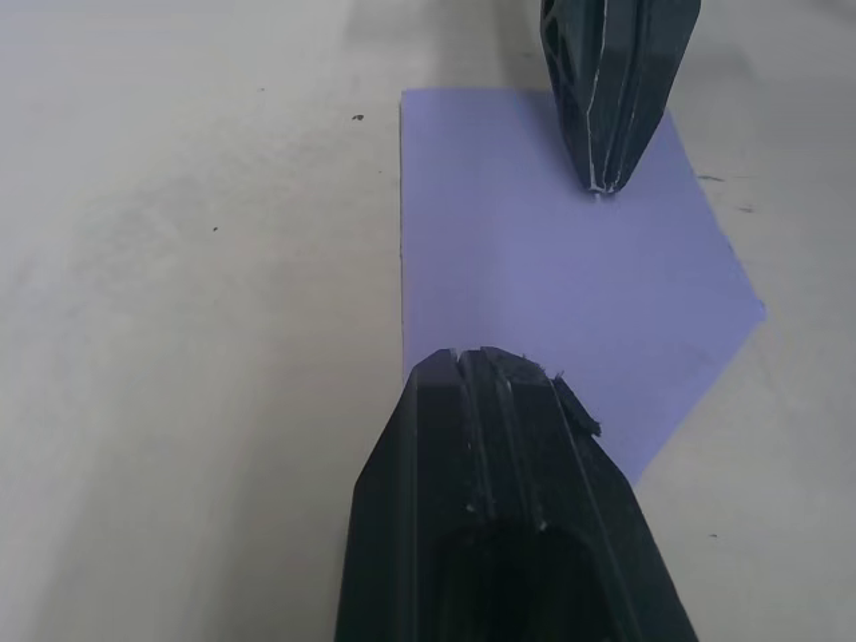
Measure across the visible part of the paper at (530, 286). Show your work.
Real span ≈ 6.8 cm
Edges: (403, 286), (749, 286)
Span in pixels = 749 − 403 = 346 px
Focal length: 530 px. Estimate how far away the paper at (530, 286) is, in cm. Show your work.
Depth = focal length × real span ÷ span in pixels = 530 × 6.8 ÷ 346 = 10.4 cm
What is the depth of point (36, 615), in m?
0.081
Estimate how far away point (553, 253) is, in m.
0.112
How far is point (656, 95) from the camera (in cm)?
10.3
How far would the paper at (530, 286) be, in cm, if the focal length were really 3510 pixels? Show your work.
Depth = focal length × real span ÷ span in pixels = 3510 × 6.8 ÷ 346 = 69.0 cm
